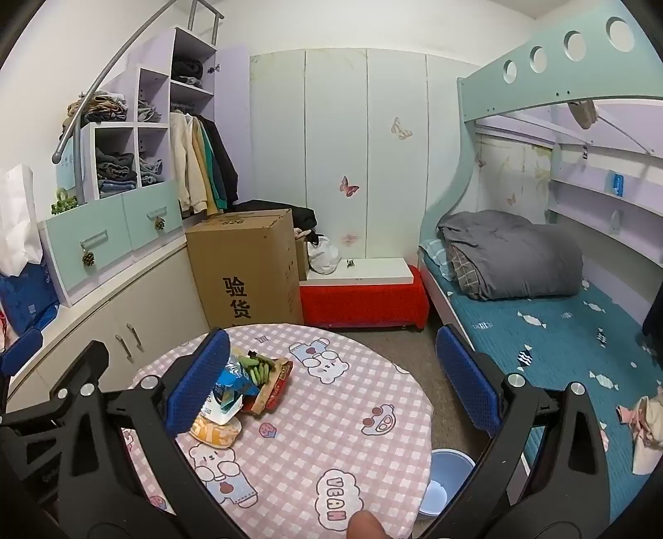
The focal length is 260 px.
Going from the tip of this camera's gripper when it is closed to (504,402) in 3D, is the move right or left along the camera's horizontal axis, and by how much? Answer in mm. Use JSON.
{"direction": "right", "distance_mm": 53}

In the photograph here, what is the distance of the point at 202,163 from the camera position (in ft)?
3.716

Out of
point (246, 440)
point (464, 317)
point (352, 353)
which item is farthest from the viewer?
point (464, 317)

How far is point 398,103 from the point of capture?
137.8 centimetres

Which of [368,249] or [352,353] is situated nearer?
[352,353]

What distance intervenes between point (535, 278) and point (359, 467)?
1238 mm

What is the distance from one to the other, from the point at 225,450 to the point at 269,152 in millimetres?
1603

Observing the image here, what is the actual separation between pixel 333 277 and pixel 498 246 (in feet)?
3.110

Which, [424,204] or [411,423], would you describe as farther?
[424,204]

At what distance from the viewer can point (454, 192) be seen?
60.55 inches

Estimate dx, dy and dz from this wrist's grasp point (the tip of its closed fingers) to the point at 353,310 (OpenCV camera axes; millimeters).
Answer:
(119, 292, 1379)

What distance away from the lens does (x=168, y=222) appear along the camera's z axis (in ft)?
3.339

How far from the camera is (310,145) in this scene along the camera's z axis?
4.973 ft

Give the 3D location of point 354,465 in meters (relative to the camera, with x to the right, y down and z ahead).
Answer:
(0.029, 0.285, 0.259)

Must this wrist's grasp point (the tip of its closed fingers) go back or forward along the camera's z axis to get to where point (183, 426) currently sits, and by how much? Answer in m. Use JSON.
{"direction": "back", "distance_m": 0.071}

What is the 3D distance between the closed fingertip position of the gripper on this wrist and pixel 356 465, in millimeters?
282

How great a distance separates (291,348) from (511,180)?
1835 mm

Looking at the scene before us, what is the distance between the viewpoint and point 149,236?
2.938 feet

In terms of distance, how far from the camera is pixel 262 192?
1627 millimetres

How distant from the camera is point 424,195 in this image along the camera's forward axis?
1.583 metres

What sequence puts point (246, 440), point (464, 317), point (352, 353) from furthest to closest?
point (464, 317) → point (352, 353) → point (246, 440)

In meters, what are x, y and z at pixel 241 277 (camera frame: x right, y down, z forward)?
(-0.400, 0.099, 1.069)

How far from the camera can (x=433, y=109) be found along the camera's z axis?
4.481ft

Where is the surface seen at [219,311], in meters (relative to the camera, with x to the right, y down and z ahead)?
(-0.559, 0.276, 1.150)

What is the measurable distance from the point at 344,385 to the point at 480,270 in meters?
0.951

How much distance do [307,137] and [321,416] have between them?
1530 millimetres

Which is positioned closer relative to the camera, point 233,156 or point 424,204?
point 233,156
